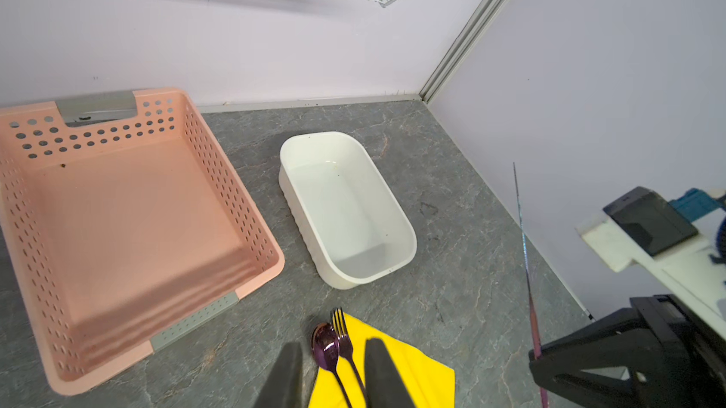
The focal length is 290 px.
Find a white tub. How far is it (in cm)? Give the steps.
Pixel: (353, 223)
Endpoints: (313, 134), (377, 278)
Size in pixels = √((377 − 313)² + (278 − 134)²) = 158 px
True size ≈ 24.9 cm
Distance from the camera = focal length × true size / size in pixels = 290 × 24.9 / 158 = 45.7 cm
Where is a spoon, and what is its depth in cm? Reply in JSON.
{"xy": [324, 338], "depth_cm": 36.3}
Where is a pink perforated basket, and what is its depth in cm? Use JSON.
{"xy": [140, 242], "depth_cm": 36.6}
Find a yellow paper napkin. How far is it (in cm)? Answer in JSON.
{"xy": [427, 377], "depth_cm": 40.6}
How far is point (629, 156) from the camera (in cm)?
56.2
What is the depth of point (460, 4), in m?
0.674
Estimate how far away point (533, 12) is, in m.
0.643
